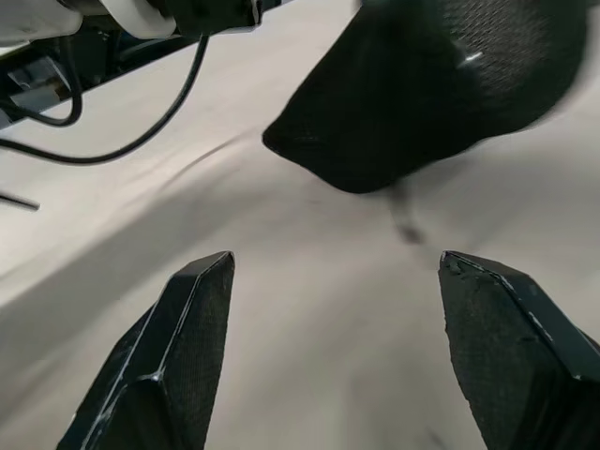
- the point at (124, 353) z-depth: 62 mm
- the point at (476, 338) z-depth: 78 mm
- the point at (152, 190) z-depth: 290 mm
- the point at (558, 309) z-depth: 65 mm
- the point at (492, 123) z-depth: 135 mm
- the point at (330, 132) z-depth: 183 mm
- the point at (475, 410) distance to camera: 77 mm
